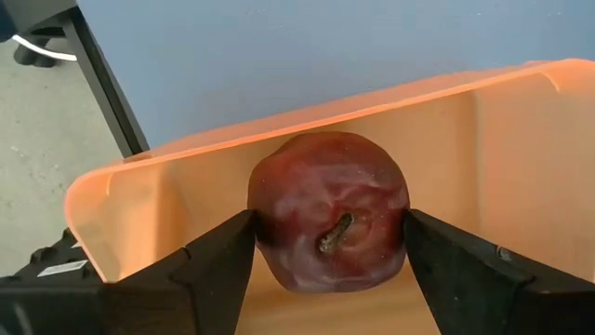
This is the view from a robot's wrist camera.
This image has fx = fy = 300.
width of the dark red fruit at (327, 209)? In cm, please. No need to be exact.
roughly 5 centimetres
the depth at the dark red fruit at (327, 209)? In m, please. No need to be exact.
roughly 0.10 metres
